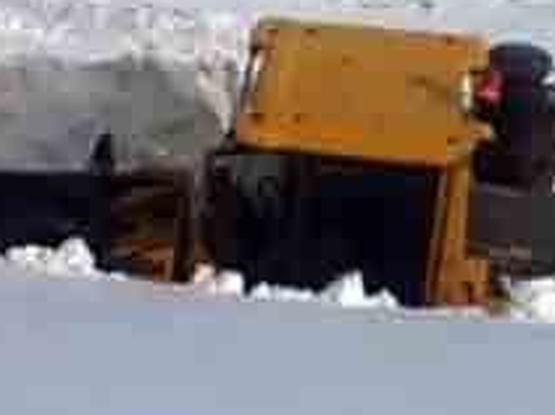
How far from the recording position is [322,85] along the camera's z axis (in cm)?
724

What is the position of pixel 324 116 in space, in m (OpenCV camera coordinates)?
(0.17, -0.32, 7.10)

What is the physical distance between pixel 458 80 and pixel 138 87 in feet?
7.97

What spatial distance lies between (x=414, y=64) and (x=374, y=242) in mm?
671

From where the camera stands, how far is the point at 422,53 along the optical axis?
24.2 feet

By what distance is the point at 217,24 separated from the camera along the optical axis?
441 inches

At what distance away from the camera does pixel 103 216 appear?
7729 millimetres

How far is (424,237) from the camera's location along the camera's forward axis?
703cm

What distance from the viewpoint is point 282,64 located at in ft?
24.1

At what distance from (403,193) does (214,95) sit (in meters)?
2.34

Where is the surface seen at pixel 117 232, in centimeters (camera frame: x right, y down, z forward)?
(-61, 10, 757)

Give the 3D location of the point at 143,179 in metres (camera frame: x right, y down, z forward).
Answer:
(-0.53, -0.11, 7.84)

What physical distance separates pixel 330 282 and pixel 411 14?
268 inches

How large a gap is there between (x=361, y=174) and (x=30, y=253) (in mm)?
1253

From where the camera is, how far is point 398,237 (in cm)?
711

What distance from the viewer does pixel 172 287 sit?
540 centimetres

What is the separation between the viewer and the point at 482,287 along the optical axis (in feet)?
22.5

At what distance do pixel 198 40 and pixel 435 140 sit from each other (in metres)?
3.81
